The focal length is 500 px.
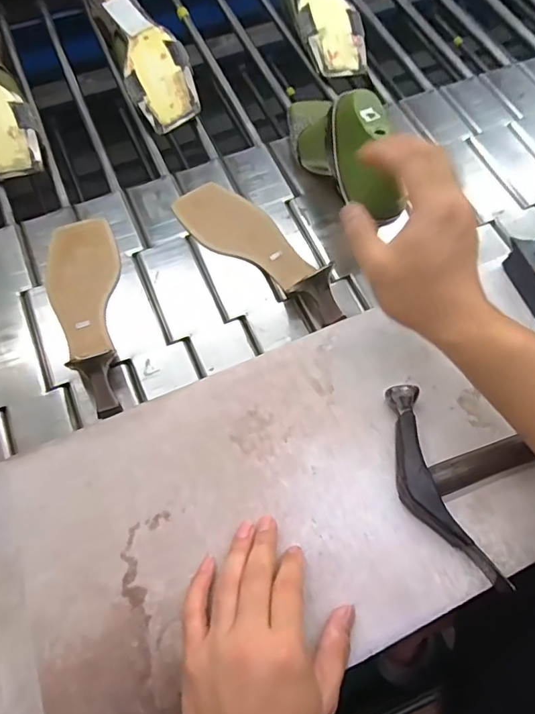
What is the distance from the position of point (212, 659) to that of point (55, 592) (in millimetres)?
135

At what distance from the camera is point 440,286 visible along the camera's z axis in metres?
0.353

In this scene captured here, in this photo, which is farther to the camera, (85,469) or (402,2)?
(402,2)

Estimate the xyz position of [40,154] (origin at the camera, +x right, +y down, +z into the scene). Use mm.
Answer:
(-276, -245, 619)

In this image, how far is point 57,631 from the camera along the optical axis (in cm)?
35.7

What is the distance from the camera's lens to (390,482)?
413 mm

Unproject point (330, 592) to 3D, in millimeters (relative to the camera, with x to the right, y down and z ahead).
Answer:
(48, 181, 378)

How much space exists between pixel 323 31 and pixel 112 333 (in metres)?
0.496

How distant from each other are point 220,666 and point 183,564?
0.087 metres

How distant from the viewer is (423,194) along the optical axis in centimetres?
34.8

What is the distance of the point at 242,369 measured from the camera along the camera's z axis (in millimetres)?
453

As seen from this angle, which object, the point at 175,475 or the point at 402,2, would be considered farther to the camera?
the point at 402,2

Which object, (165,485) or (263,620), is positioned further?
(165,485)

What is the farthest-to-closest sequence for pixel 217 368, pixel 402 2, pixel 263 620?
pixel 402 2 → pixel 217 368 → pixel 263 620

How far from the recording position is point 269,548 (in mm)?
365

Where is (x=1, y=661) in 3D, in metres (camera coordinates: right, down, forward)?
(-0.191, 0.217, 0.348)

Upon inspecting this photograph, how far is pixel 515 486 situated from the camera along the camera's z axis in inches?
16.25

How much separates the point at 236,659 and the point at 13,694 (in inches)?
6.54

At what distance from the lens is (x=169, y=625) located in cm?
36.2

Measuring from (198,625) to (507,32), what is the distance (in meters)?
0.899

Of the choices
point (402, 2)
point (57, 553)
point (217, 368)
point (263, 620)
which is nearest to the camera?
point (263, 620)

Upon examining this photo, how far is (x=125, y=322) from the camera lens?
21.03 inches

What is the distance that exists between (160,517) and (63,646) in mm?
111
